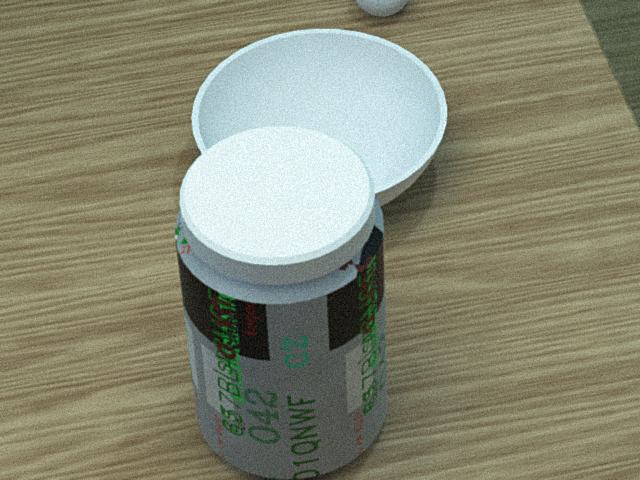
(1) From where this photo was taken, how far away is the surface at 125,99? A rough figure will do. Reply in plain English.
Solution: Maybe 107 cm.
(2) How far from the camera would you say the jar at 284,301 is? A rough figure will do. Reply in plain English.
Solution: 83 cm.
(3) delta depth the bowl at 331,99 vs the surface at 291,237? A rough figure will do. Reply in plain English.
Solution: By about 23 cm.
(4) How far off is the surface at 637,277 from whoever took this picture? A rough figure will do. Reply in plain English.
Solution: That's 98 cm.
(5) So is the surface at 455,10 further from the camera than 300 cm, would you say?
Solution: No
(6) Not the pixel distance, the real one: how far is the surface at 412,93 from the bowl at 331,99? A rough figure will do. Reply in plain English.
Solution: Estimated: 4 cm.
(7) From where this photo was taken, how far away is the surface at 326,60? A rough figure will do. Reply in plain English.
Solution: Roughly 105 cm.
